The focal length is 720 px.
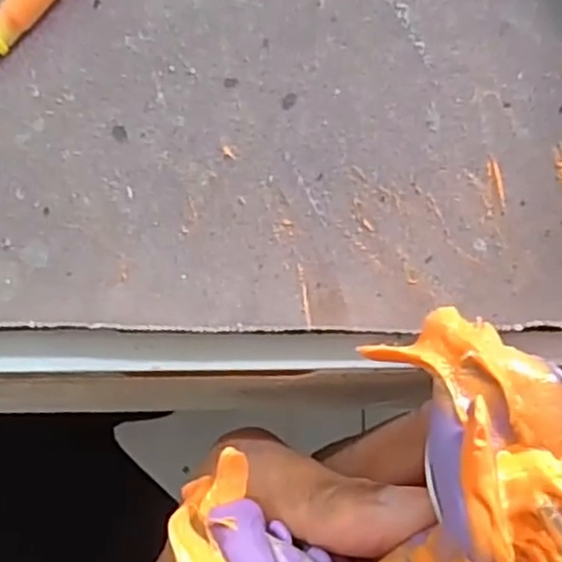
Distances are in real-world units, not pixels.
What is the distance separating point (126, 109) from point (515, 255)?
2.90 inches

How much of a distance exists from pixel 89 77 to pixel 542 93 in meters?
0.082

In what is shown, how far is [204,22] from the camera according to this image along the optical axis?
0.137 metres

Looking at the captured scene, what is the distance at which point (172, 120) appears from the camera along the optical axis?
13.3 cm

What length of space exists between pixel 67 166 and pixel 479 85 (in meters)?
0.075

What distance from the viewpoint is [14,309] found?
4.84 inches

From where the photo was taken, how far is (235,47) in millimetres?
136

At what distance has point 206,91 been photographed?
13.4 centimetres

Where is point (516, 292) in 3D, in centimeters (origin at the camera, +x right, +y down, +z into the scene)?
(4.1, 0.2, 12.3)

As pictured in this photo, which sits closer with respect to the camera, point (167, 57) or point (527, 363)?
point (527, 363)

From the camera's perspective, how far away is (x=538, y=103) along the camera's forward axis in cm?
13.2

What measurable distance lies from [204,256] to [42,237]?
28 mm

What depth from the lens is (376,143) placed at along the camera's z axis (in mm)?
130

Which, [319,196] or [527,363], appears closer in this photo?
[527,363]

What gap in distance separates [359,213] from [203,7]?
0.159ft

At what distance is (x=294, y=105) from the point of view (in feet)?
0.435

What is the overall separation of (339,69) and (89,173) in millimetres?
48

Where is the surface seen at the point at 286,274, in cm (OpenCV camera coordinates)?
(0.1, -0.1, 12.5)

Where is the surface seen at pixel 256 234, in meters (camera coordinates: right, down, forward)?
(-0.004, -0.008, 0.127)

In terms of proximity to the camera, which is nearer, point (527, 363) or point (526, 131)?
point (527, 363)

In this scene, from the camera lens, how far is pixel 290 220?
0.127 meters
